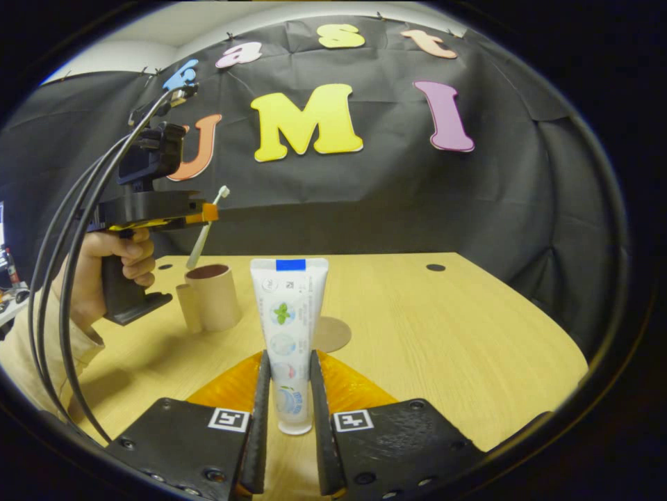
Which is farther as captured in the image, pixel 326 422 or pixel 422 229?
pixel 422 229

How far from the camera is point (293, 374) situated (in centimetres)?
11.4

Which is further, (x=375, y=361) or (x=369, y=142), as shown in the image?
(x=369, y=142)

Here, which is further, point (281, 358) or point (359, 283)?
point (359, 283)

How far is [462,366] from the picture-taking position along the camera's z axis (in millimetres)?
212

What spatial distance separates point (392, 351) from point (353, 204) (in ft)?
1.617

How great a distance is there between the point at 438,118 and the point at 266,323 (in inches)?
29.37

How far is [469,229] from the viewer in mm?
614

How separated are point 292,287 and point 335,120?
2.249 feet

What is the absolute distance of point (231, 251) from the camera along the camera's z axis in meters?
0.734

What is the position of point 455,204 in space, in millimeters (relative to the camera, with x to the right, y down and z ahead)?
(383, -158, 600)

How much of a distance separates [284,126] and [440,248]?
2.210 feet

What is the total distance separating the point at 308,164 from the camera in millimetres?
640

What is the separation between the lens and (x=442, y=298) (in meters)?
0.393

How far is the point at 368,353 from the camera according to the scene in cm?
26.2

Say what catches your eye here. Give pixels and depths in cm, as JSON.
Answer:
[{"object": "coaster", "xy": [331, 334], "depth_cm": 30.9}, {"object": "toothpaste", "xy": [287, 313], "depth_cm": 10.9}, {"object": "cup", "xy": [211, 298], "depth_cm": 28.2}]

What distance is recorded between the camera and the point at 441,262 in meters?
0.582

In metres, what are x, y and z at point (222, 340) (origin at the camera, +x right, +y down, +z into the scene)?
(-0.160, 0.153, 0.276)
